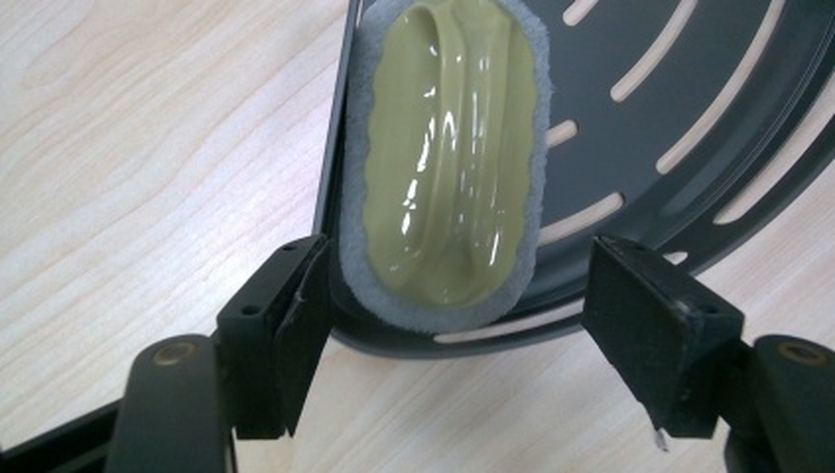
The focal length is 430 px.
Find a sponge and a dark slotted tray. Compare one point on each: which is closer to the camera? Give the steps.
Sponge: pixel (449, 93), depth ≈ 14.3 cm
Dark slotted tray: pixel (668, 202), depth ≈ 20.1 cm
Compare the depths: 14.3 < 20.1
Closer: sponge
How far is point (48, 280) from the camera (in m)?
0.177
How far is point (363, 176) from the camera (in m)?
0.159
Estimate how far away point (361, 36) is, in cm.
16.1
